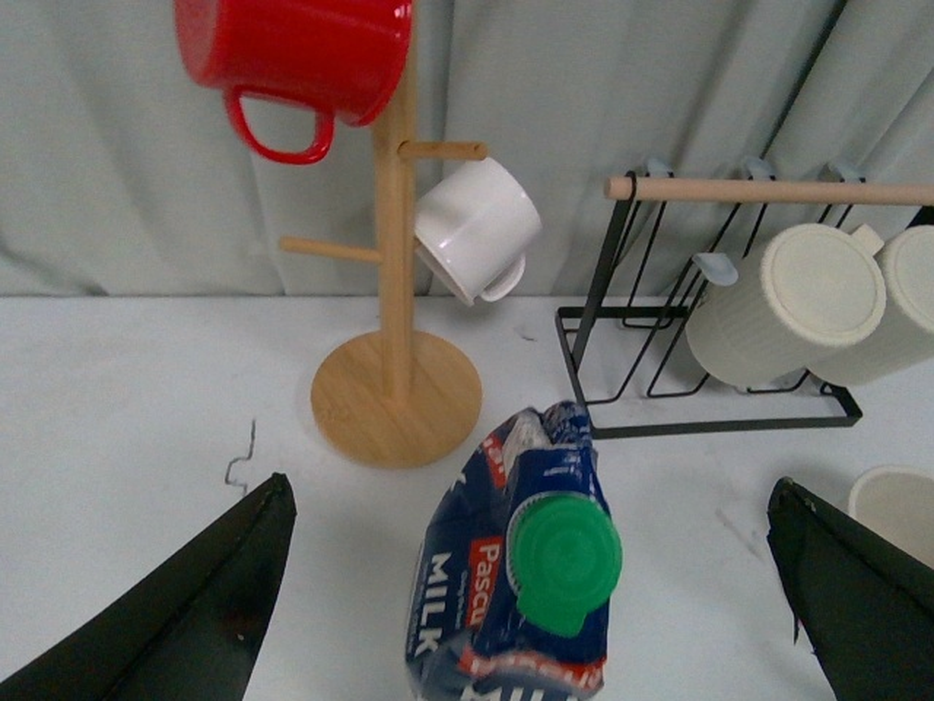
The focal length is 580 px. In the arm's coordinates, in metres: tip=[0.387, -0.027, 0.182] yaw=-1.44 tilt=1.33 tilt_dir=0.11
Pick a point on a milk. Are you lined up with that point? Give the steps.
Milk: pixel (504, 586)
Spot straight below the gripper: (465, 663)
Error right in the picture ≈ 0.009 m
Error up in the picture ≈ 0.013 m
Picture right, in the arm's axes = (cos(yaw), sin(yaw)) = (cos(-1.44), sin(-1.44)) = (0.130, -0.991)
Picture up, in the arm's axes = (-sin(yaw), cos(yaw)) = (0.991, 0.130)
Move = error right × picture right + error up × picture up = 0.009 × (0.130, -0.991) + 0.013 × (0.991, 0.130) = (0.014, -0.007) m
Target = tip + move = (0.387, -0.027) + (0.014, -0.007) = (0.401, -0.034) m
Length of the move = √(0.014² + (-0.007)²) = 0.016 m
Lined up (within 0.02 m)? 0.016 < 0.02, so yes
